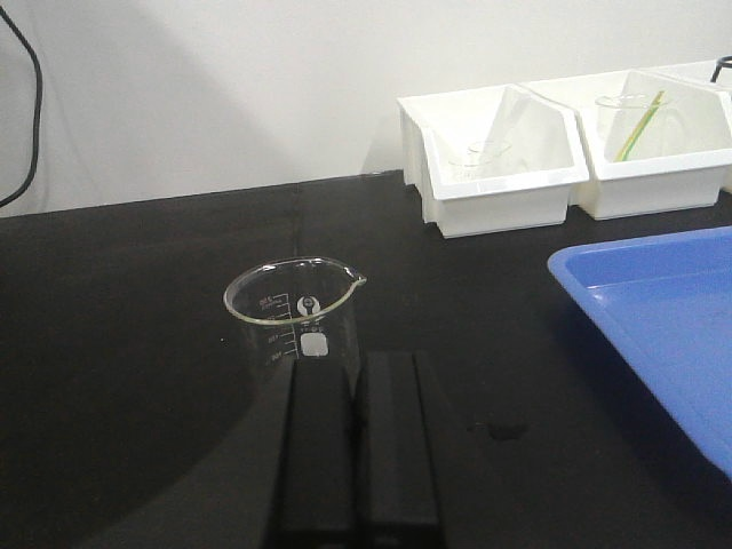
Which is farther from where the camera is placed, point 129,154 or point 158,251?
point 129,154

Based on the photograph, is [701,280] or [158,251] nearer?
[701,280]

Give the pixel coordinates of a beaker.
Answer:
(296, 319)

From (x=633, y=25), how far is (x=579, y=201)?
0.33 m

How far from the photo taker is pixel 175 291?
1.805 ft

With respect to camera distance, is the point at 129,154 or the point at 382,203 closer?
the point at 382,203

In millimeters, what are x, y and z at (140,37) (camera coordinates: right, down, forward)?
(-280, -271, 731)

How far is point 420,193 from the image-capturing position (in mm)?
722

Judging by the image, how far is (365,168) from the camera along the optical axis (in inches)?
32.59

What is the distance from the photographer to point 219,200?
0.78 m

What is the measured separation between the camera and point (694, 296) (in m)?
0.44

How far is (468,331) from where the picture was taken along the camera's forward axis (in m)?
0.44

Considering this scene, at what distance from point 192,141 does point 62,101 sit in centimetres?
17.2

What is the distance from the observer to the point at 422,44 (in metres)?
0.76

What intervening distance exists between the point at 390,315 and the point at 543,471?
0.612ft

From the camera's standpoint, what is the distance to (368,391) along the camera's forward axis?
9.5 centimetres

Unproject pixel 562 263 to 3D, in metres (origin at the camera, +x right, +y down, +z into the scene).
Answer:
(0.163, 0.013, 0.455)

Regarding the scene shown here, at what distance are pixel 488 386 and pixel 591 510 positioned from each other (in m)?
0.10
